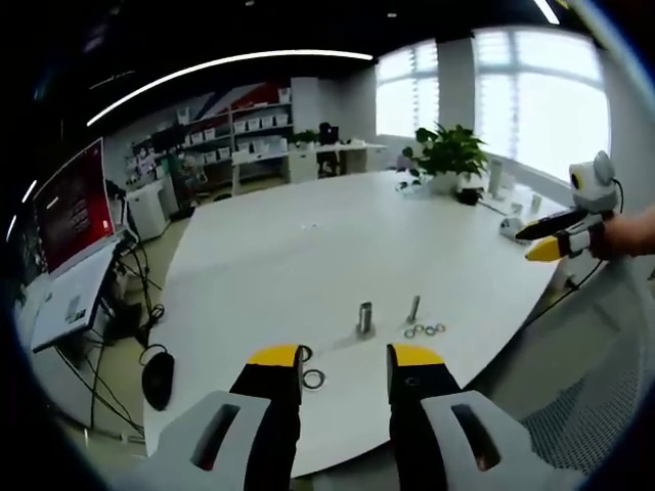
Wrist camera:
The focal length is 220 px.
1. Can you tell if pixel (x=487, y=349) is closer to the camera than pixel (x=352, y=155)? Yes or no?
yes
2. how far away is pixel (x=350, y=226) from pixel (x=206, y=344)
(in cm) Use a full sentence.
As the crow flies, pixel (x=206, y=344) to pixel (x=350, y=226) is 52.5 cm.
3. Camera distance of pixel (x=350, y=226)? (in cm) Use a full sentence.
Pixel (x=350, y=226) appears at a camera distance of 68.6 cm.
4. When you look at this picture and think about how far things are from the camera, which would you say is nearer, pixel (x=206, y=344) or pixel (x=337, y=179)? Use a full sentence.
Of pixel (x=206, y=344) and pixel (x=337, y=179), the one in front from the camera's view is pixel (x=206, y=344).
5. What depth does the camera see pixel (x=525, y=246) at? (in cm) Use a full sentence.
From where the picture was taken, pixel (x=525, y=246) is about 54.4 cm away.
6. distance from camera to pixel (x=467, y=136)? (in cm) Use a full sentence.
Pixel (x=467, y=136) appears at a camera distance of 79.5 cm.
